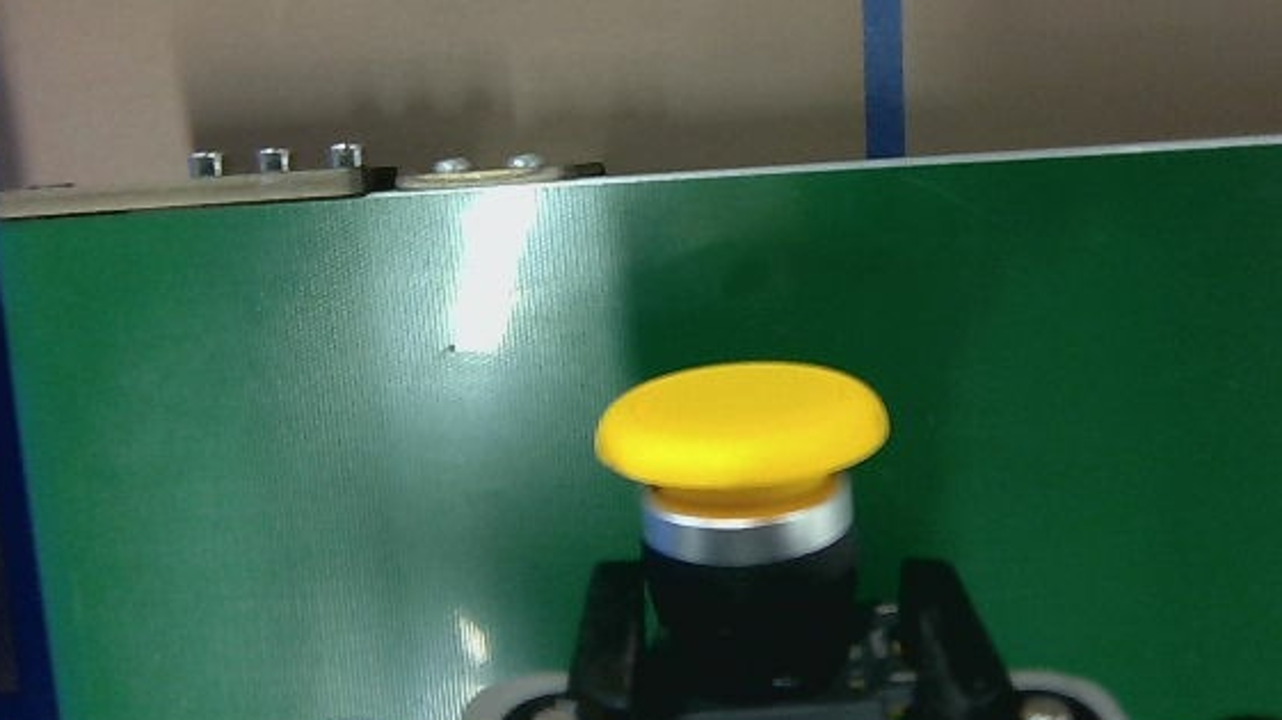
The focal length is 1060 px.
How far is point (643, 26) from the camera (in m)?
0.272
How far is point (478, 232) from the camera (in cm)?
21.0
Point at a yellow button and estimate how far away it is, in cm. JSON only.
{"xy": [727, 433], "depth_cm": 13.5}
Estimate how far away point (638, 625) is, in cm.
13.4
